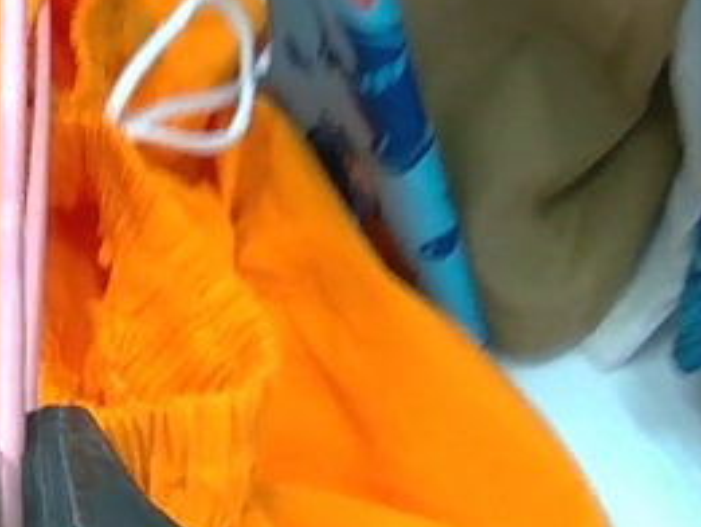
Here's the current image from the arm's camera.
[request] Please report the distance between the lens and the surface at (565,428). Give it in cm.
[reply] 41 cm.
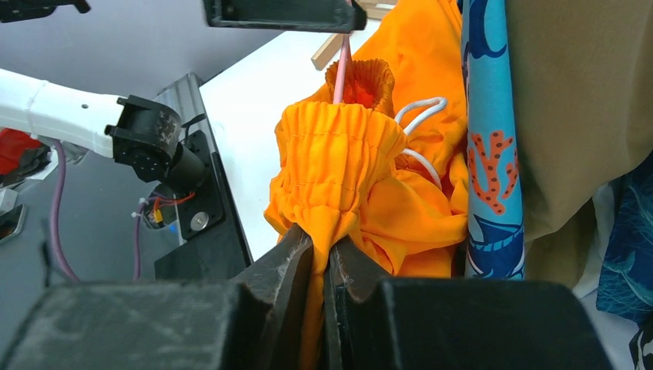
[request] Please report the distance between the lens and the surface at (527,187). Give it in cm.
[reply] 18 cm.
